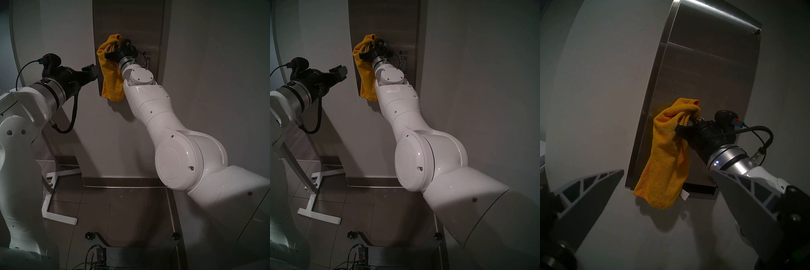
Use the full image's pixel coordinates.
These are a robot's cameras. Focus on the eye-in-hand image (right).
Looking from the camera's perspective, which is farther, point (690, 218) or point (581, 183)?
point (690, 218)

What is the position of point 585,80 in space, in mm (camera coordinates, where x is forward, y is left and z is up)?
(341, 255, 159)

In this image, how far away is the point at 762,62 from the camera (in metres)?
0.47

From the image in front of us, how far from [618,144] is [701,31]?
41.3cm

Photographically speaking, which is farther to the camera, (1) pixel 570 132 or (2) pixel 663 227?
(2) pixel 663 227

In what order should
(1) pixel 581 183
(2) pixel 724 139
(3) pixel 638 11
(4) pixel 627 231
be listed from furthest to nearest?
(4) pixel 627 231, (3) pixel 638 11, (2) pixel 724 139, (1) pixel 581 183

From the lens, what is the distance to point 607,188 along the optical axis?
8.4 centimetres

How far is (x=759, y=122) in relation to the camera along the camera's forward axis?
0.51 m

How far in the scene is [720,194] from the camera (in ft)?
1.72

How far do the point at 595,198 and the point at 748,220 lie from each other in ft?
0.30

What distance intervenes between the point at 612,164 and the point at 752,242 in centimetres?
41.5

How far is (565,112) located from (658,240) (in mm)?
581

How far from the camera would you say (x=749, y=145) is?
51.9cm

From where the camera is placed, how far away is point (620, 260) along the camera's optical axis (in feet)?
1.54

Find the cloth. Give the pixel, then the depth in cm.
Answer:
[667, 156], 31.1 cm

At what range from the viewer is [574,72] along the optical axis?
0.33m

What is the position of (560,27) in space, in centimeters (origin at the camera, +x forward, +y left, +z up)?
(47.5, 57.8, 55.5)

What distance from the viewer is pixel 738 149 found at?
0.784 ft
